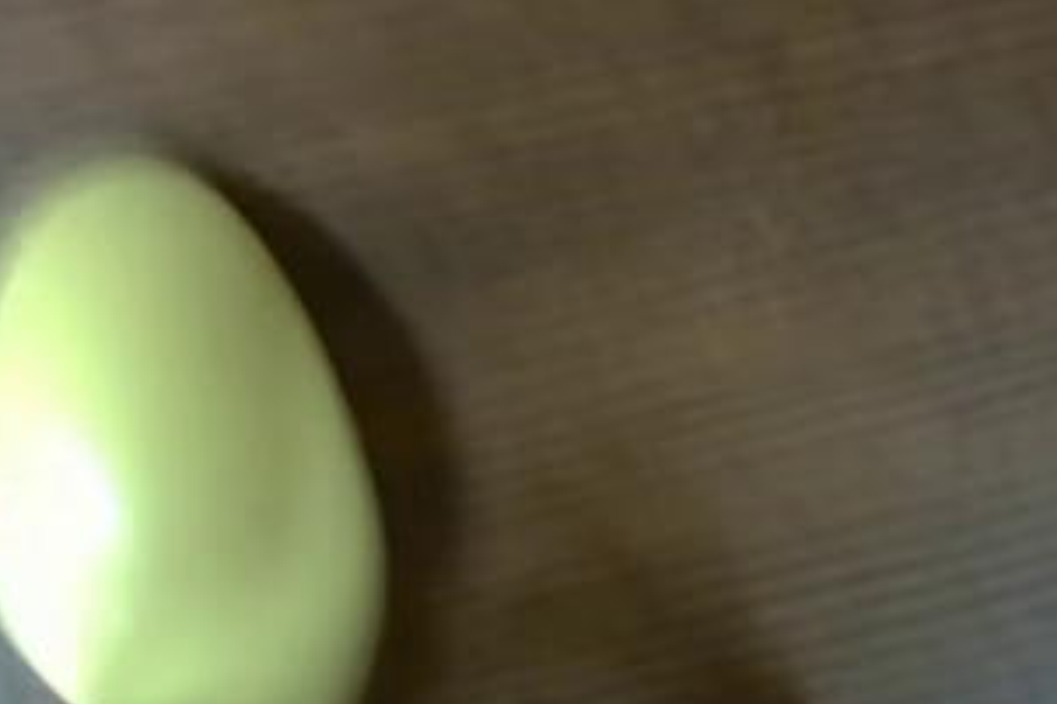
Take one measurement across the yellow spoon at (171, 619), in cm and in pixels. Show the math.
Physical size ≈ 3.0 cm
Edge pixels: (37, 668), (380, 545)
Size in the image = sqrt((380 - 37)^2 + (668 - 545)^2) = 364 px
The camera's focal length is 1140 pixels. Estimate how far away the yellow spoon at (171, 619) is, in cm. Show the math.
Depth = focal length * physical size / size in the image = 1140 * 3.0 / 364 = 9.4 cm
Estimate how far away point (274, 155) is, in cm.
9.7
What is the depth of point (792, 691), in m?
0.10
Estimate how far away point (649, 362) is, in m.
0.10
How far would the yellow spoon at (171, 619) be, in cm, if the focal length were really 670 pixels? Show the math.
Depth = focal length * physical size / size in the image = 670 * 3.0 / 364 = 5.5 cm
